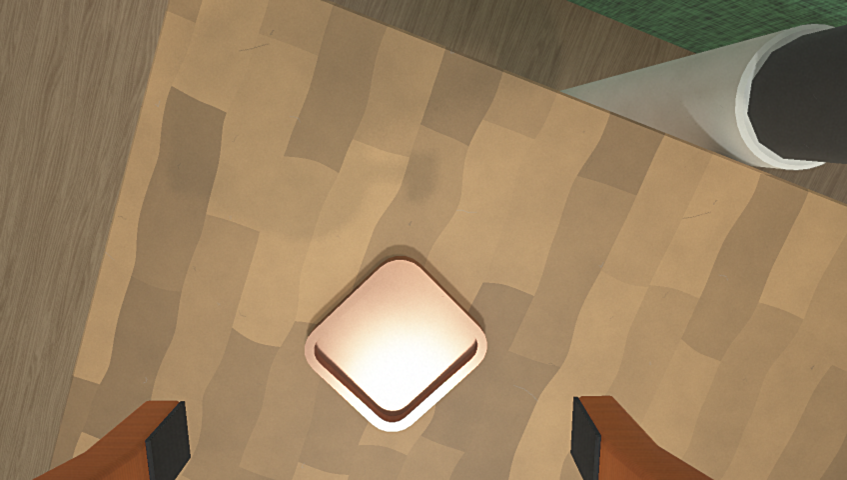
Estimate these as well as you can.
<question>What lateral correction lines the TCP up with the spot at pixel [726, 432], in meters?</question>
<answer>0.243 m right</answer>
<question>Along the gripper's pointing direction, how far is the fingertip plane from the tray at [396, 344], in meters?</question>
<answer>0.241 m</answer>
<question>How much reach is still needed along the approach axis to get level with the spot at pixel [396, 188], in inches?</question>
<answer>9.6 in</answer>
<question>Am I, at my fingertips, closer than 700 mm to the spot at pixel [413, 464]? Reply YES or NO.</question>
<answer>YES</answer>
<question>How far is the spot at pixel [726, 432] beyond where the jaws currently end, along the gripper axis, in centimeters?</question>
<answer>24.9 cm</answer>
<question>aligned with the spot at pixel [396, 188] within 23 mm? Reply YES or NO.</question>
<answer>NO</answer>
